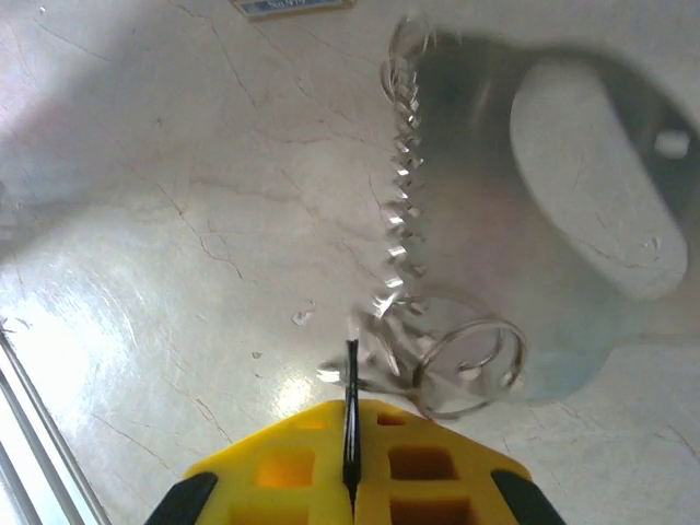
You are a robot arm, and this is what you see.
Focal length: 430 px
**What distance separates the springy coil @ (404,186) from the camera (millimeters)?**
178 millimeters

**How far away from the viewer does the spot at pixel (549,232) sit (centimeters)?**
15.6 centimeters

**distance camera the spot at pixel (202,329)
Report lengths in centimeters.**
21.4 centimeters

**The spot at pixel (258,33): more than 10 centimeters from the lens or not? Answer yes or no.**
yes

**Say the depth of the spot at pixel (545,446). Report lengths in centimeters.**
15.3 centimeters

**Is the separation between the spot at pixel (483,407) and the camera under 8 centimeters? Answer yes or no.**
no

